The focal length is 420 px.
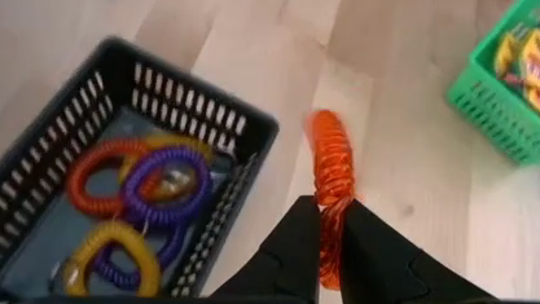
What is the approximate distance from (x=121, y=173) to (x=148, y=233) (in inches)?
1.61

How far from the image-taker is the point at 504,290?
0.989 feet

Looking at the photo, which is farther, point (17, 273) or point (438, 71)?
point (438, 71)

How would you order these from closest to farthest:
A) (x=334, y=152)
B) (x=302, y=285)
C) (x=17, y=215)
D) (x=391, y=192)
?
1. (x=302, y=285)
2. (x=334, y=152)
3. (x=17, y=215)
4. (x=391, y=192)

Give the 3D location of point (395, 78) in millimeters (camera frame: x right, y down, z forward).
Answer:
(111, -65, 363)

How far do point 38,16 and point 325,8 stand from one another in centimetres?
23.2

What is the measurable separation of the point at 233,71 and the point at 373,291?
269 millimetres

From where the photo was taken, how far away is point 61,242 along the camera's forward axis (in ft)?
0.78

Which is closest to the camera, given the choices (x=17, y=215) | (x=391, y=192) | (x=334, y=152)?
(x=334, y=152)

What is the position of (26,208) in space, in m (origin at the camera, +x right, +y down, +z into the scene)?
(-0.130, 0.030, 0.228)

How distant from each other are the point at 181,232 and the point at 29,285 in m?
0.08

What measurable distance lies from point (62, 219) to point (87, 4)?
0.545 ft

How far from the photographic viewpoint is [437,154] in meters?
0.34

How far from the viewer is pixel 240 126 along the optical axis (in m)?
0.27

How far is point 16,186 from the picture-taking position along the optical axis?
0.697ft

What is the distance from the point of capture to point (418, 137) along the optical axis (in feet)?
1.12

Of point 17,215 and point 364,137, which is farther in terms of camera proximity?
point 364,137

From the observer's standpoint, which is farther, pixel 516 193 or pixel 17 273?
pixel 516 193

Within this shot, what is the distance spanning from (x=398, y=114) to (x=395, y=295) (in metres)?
0.30

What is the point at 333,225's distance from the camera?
9.4 cm

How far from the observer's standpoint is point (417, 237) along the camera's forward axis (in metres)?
0.30

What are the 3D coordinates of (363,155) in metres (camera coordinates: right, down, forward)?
(0.072, 0.003, 0.320)

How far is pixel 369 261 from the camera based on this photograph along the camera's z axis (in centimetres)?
7.2
